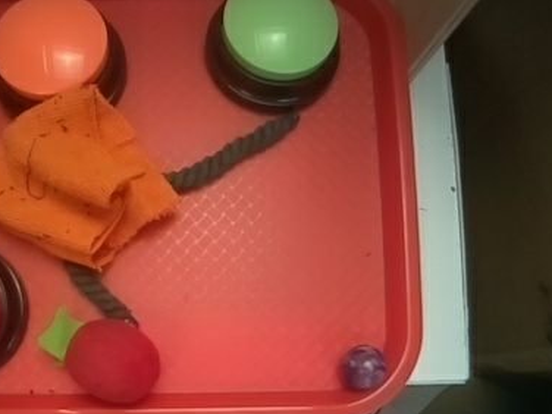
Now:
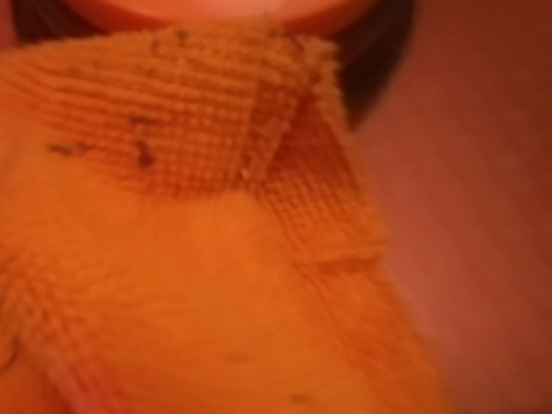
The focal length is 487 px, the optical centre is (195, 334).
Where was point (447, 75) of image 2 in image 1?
[147, 72]
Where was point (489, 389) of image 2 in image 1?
[184, 168]
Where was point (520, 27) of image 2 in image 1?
[170, 41]
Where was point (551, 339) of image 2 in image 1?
[201, 147]
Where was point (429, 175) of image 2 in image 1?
[149, 109]
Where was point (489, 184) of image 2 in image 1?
[169, 105]
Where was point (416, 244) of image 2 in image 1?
[150, 132]
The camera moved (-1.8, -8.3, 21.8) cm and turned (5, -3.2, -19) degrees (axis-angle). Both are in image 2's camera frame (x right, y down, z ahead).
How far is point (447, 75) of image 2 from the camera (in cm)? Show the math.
In image 1: (147, 72)
Lens distortion: too large to triangulate
Estimated depth: about 10.5 cm
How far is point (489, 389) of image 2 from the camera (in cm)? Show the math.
In image 1: (184, 168)
Lens distortion: too large to triangulate
Estimated depth: about 9.3 cm
